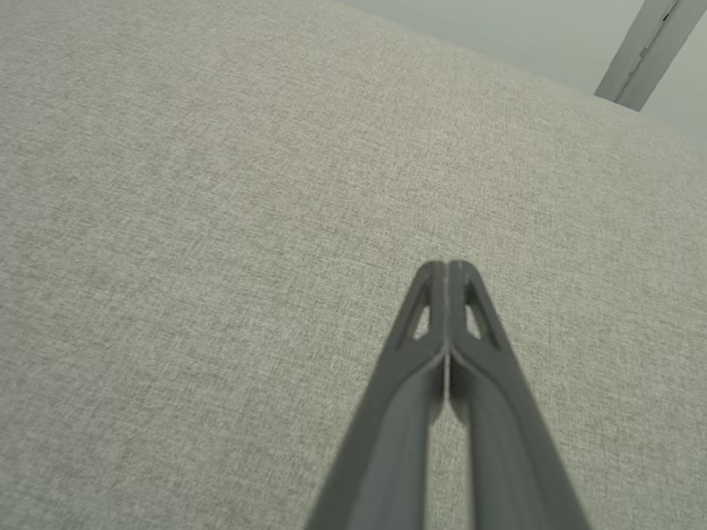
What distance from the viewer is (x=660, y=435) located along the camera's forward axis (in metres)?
0.173

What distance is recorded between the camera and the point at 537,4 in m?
0.599

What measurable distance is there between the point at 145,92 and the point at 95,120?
0.033 m

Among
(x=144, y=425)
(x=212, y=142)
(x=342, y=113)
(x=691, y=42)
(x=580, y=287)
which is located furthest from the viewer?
(x=691, y=42)

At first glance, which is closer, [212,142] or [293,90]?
[212,142]

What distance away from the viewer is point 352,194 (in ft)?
0.755

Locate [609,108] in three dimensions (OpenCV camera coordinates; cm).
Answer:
(21.3, -13.1, 37.3)

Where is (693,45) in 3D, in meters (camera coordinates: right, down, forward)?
(0.452, -0.295, 0.571)

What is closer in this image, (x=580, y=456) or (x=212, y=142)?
(x=580, y=456)

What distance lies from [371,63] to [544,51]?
43.0 centimetres

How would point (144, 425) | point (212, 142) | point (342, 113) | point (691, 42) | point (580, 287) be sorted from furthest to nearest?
point (691, 42), point (342, 113), point (212, 142), point (580, 287), point (144, 425)

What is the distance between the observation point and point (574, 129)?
0.321 meters

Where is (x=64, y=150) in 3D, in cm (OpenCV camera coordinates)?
(-12.0, -4.9, 22.2)

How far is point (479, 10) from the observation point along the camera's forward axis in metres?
0.625

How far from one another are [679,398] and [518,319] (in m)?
0.074

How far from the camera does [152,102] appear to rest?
25.4cm

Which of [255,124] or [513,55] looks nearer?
[255,124]

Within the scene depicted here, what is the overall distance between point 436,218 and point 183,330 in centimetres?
11.9

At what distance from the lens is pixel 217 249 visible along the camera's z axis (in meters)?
0.199

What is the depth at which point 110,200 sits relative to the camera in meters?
0.208

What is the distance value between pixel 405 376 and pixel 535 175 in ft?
0.741

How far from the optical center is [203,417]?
0.160 meters

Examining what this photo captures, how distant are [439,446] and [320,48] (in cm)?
26.8
